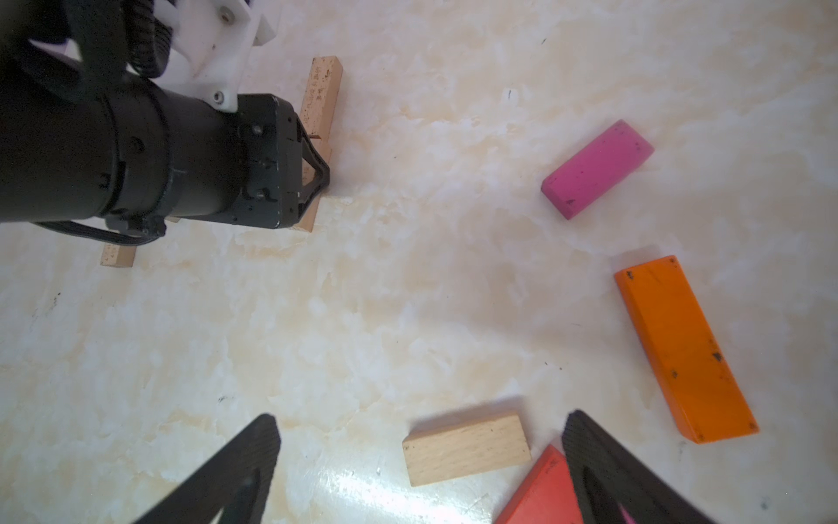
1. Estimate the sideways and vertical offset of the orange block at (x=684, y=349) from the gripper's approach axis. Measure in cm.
right: 14.6 cm; down: 2.4 cm
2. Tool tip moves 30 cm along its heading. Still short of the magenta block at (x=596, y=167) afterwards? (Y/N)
N
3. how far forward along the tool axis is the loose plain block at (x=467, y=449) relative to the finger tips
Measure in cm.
5.1 cm
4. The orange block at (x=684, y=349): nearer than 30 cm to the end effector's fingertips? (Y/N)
Y
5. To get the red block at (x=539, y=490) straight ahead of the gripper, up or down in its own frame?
down
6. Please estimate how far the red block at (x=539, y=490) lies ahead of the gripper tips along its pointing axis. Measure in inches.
1.3 in
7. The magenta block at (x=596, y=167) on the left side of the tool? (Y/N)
N
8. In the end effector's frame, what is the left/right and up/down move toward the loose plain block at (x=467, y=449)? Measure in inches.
right: 1.2 in; down: 3.5 in
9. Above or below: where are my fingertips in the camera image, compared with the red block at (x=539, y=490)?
above
